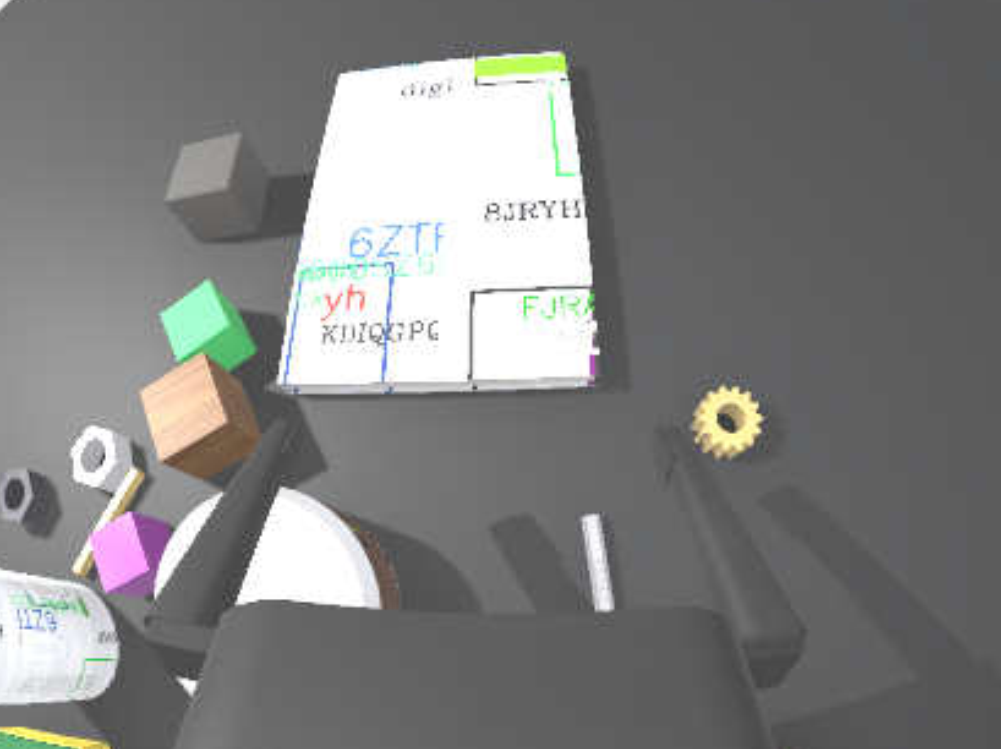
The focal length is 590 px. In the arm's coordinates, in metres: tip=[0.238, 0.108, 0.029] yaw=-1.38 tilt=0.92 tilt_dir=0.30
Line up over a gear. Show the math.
Gear: at (733, 409)
Where the gripper would land if lowered vertically: (494, 474)
Offset right in the picture ≈ 0.089 m
Offset up in the picture ≈ 0.019 m
Picture right, in the arm's axes = (cos(yaw), sin(yaw)) = (cos(-1.38), sin(-1.38)) = (0.190, -0.982)
Picture up, in the arm's axes = (-sin(yaw), cos(yaw)) = (0.982, 0.190)
Move = offset right * picture right + offset up * picture up = 0.089 * (0.190, -0.982) + 0.019 * (0.982, 0.190) = (0.036, -0.084) m
New position = tip + move = (0.238, 0.108) + (0.036, -0.084) = (0.274, 0.024) m
Distance to move = sqrt(0.036^2 + (-0.084)^2) = 0.091 m
Lined up before the move (within 0.02 m)? 0.091 >= 0.02, so no
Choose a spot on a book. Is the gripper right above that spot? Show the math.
Book: at (446, 236)
Where the gripper would land if lowered vertically: (494, 474)
Offset right in the picture ≈ -0.020 m
Offset up in the picture ≈ 0.097 m
Picture right, in the arm's axes = (cos(yaw), sin(yaw)) = (cos(-1.38), sin(-1.38)) = (0.190, -0.982)
Picture up, in the arm's axes = (-sin(yaw), cos(yaw)) = (0.982, 0.190)
Move = offset right * picture right + offset up * picture up = -0.020 * (0.190, -0.982) + 0.097 * (0.982, 0.190) = (0.091, 0.038) m
New position = tip + move = (0.238, 0.108) + (0.091, 0.038) = (0.329, 0.146) m
Distance to move = sqrt(0.091^2 + 0.038^2) = 0.099 m
Lined up (within 0.02 m)? 0.099 >= 0.02, so no
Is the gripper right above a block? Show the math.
Block: at (199, 419)
Where the gripper would land if lowered vertically: (494, 474)
Offset right in the picture ≈ -0.105 m
Offset up in the picture ≈ 0.009 m
Picture right, in the arm's axes = (cos(yaw), sin(yaw)) = (cos(-1.38), sin(-1.38)) = (0.190, -0.982)
Picture up, in the arm's axes = (-sin(yaw), cos(yaw)) = (0.982, 0.190)
Move = offset right * picture right + offset up * picture up = -0.105 * (0.190, -0.982) + 0.009 * (0.982, 0.190) = (-0.011, 0.105) m
New position = tip + move = (0.238, 0.108) + (-0.011, 0.105) = (0.227, 0.213) m
Distance to move = sqrt((-0.011)^2 + 0.105^2) = 0.106 m
Lined up (within 0.02 m)? 0.106 >= 0.02, so no
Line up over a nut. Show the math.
Nut: at (94, 454)
Where the gripper would land if lowered vertically: (494, 474)
Offset right in the picture ≈ -0.182 m
Offset up in the picture ≈ -0.002 m
Picture right, in the arm's axes = (cos(yaw), sin(yaw)) = (cos(-1.38), sin(-1.38)) = (0.190, -0.982)
Picture up, in the arm's axes = (-sin(yaw), cos(yaw)) = (0.982, 0.190)
Move = offset right * picture right + offset up * picture up = -0.182 * (0.190, -0.982) + (-0.002) * (0.982, 0.190) = (-0.037, 0.178) m
New position = tip + move = (0.238, 0.108) + (-0.037, 0.178) = (0.201, 0.286) m
Distance to move = sqrt((-0.037)^2 + 0.178^2) = 0.182 m
Lined up before the move (within 0.02 m)? 0.182 >= 0.02, so no
